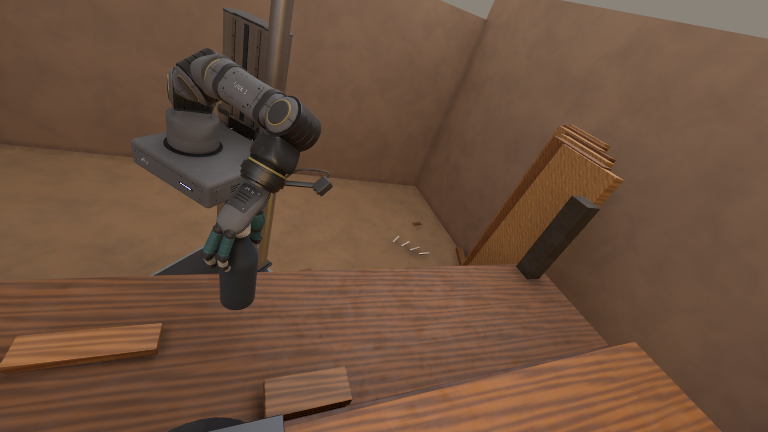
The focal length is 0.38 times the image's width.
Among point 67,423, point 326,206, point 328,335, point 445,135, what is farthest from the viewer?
point 445,135

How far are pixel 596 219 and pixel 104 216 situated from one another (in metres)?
2.605

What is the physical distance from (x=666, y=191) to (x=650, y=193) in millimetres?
56

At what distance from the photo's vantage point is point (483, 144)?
230.0 cm

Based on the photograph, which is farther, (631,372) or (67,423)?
(631,372)

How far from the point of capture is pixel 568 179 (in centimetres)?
105.1

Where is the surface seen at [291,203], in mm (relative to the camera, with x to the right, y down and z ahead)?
(-686, -93, 2289)

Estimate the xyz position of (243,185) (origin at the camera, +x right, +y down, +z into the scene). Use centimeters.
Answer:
(-19.9, -4.3, 43.7)

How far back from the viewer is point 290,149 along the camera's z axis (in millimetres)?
449

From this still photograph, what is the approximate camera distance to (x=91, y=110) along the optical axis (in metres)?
1.900

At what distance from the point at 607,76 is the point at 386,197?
174.0 centimetres

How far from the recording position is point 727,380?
3.696 ft

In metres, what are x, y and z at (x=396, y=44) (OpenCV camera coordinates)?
(0.090, -1.231, 2.216)

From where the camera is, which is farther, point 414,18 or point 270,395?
point 414,18

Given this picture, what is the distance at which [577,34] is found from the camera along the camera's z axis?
1.691 metres

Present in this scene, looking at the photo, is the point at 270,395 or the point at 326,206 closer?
the point at 270,395

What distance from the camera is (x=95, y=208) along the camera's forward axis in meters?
1.710

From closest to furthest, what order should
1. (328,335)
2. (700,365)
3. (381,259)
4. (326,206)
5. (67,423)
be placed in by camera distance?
(67,423) < (328,335) < (700,365) < (381,259) < (326,206)

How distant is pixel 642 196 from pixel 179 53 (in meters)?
2.597

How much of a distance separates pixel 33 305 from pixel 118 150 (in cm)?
207.0

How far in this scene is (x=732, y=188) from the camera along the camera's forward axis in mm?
1137

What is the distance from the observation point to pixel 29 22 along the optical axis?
1.585m

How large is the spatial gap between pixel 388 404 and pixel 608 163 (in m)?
1.089
